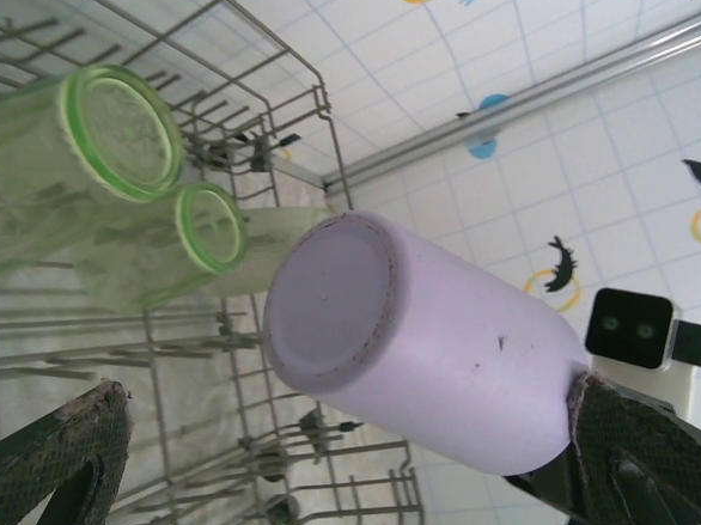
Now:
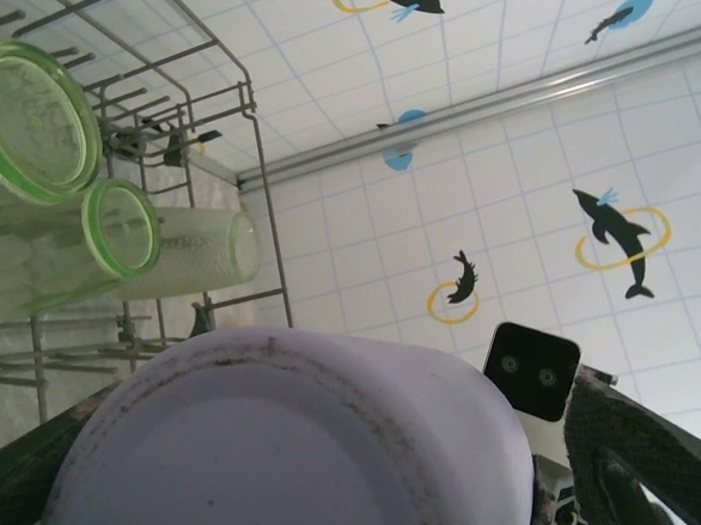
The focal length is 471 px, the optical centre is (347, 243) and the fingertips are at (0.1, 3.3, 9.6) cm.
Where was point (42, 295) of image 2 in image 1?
[150, 290]
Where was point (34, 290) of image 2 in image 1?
[142, 285]
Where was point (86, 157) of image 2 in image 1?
[171, 159]
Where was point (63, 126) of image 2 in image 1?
[151, 135]
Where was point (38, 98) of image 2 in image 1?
[129, 112]
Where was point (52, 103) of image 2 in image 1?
[140, 116]
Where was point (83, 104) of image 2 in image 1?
[166, 114]
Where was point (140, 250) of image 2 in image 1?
[229, 246]
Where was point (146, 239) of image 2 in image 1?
[233, 236]
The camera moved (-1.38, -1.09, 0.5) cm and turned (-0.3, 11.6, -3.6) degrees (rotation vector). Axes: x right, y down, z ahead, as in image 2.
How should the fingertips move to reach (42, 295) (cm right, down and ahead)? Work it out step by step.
In image 1: (150, 290)
Lens distortion: small, but there's too little parallax to triangulate reliably
Depth ~ 27.4 cm
Right of the camera ~ -18.0 cm
Down from the camera ~ 3.1 cm
From the fingertips = (right, down, depth) - fingertips = (-18.0, 3.1, 27.4) - (0.1, 3.3, 9.6) = (-18.1, -0.2, 17.8) cm
If I closed now, would that point be between the fingertips? no
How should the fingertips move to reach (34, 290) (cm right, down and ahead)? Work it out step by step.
In image 1: (142, 285)
Lens distortion: small, but there's too little parallax to triangulate reliably
Depth ~ 26.9 cm
Right of the camera ~ -18.2 cm
Down from the camera ~ 2.7 cm
From the fingertips = (right, down, depth) - fingertips = (-18.2, 2.7, 26.9) - (0.1, 3.3, 9.6) = (-18.3, -0.6, 17.3) cm
If I closed now, would that point be between the fingertips? no
